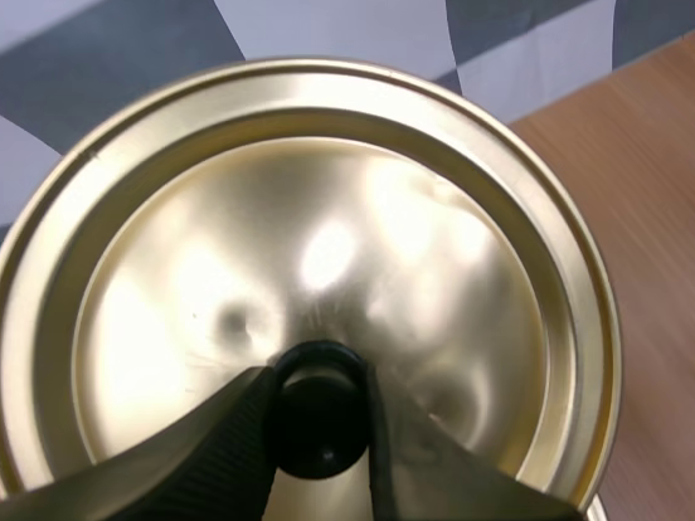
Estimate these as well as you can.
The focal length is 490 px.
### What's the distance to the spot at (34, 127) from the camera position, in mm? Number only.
349

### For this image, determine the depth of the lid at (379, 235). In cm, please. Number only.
15.5

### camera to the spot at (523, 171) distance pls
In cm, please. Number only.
15.0

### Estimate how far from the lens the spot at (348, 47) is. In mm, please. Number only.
369

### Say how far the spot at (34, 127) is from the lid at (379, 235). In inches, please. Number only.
12.2

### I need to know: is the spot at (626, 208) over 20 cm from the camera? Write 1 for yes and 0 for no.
1

